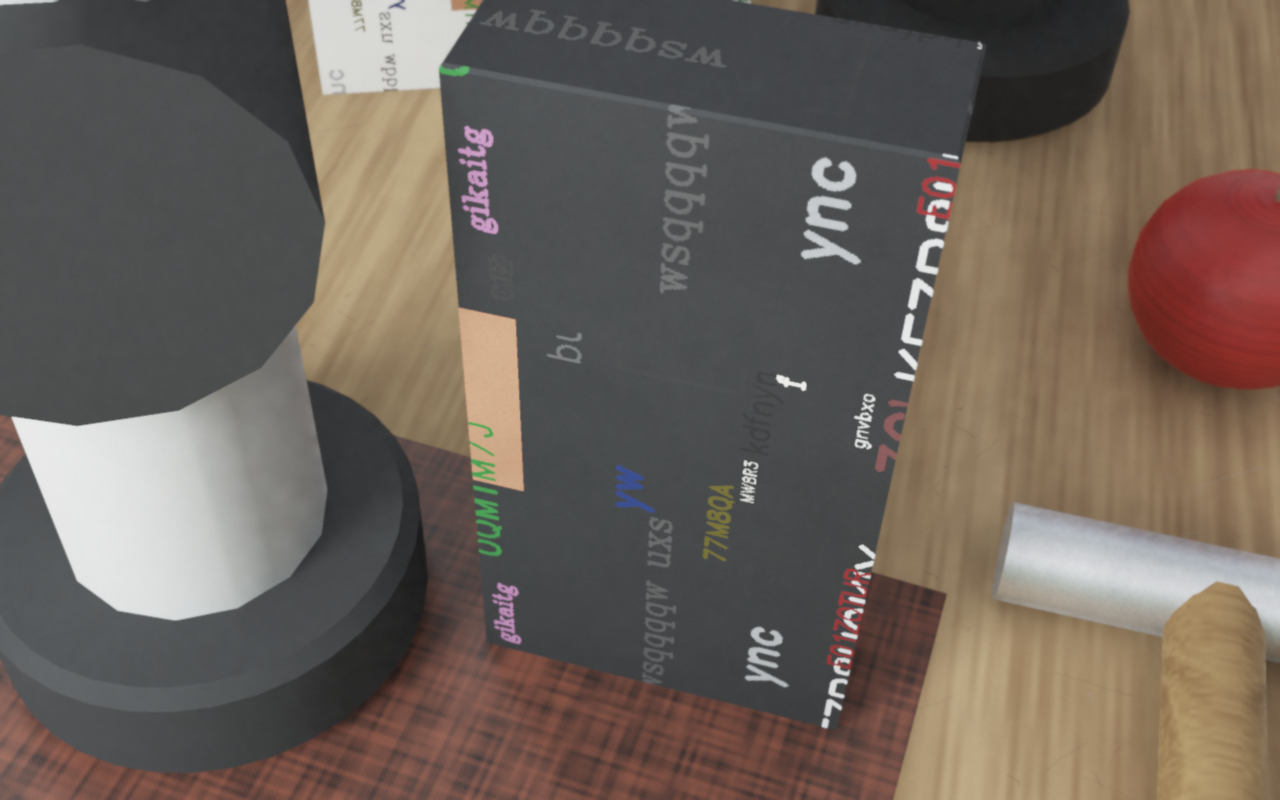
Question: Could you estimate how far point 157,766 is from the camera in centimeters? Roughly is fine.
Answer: 37 centimeters.

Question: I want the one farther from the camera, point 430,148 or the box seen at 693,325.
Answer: Point 430,148.

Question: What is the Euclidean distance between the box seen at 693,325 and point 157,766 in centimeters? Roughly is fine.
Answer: 18 centimeters.

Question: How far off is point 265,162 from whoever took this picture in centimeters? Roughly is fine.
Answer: 26 centimeters.

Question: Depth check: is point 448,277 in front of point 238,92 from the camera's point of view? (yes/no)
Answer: No.

